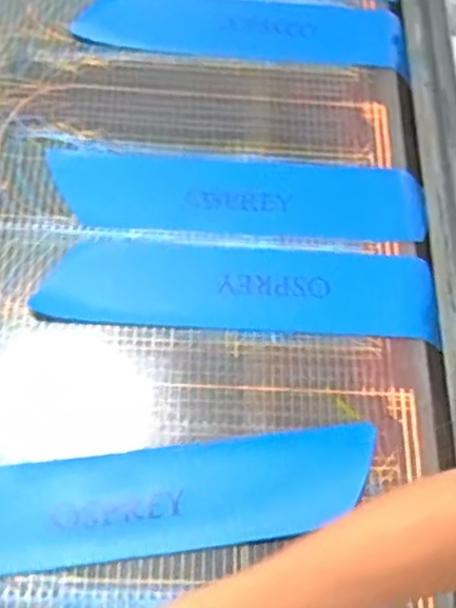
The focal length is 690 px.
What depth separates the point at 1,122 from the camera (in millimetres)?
869

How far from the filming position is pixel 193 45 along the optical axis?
967 millimetres

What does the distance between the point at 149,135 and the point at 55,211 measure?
16.0 centimetres

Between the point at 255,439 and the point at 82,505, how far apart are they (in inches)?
7.24

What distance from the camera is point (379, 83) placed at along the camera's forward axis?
959 millimetres

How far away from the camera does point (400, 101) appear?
3.136 feet

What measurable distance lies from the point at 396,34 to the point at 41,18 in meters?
0.495

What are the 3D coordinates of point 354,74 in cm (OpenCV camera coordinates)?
(17.2, -31.1, 96.2)

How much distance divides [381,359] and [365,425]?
0.084 meters

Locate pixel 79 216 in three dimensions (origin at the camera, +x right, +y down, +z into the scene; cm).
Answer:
(-17.4, -10.2, 81.8)

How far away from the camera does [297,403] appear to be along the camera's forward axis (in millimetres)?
737

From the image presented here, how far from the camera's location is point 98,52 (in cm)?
93.4

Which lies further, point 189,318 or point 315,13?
point 315,13

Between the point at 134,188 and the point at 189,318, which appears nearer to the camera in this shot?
the point at 189,318

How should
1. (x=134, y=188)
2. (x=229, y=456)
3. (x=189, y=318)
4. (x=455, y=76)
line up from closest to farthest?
(x=229, y=456)
(x=189, y=318)
(x=134, y=188)
(x=455, y=76)

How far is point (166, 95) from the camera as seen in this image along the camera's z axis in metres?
0.909

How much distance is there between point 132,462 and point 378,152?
505 millimetres

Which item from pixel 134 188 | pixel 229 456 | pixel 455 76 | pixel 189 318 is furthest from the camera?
pixel 455 76

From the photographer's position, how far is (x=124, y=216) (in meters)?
0.826

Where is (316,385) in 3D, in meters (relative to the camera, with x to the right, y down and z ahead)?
(0.096, 0.089, 0.747)

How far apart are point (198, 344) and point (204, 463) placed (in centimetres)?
13.6

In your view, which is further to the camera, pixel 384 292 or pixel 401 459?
pixel 384 292

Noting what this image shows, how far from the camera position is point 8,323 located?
0.746 metres
